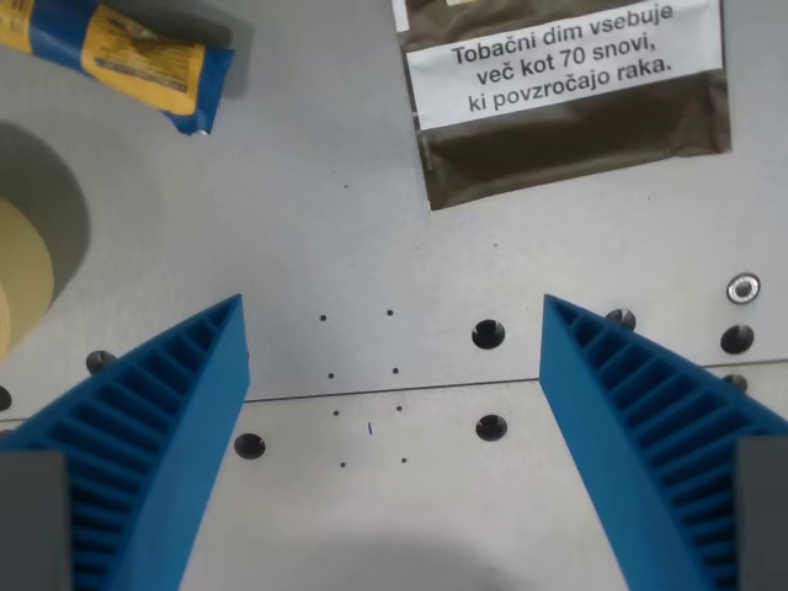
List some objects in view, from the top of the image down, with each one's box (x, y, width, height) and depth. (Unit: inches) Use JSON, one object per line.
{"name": "brown tobacco pouch", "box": [393, 0, 338, 209], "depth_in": 13.5}
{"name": "blue and yellow tube", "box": [0, 0, 233, 134], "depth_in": 12.4}
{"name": "beige tape roll", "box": [0, 198, 54, 162], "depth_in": 14.0}
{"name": "small metal nut", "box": [726, 272, 35, 33], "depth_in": 15.3}

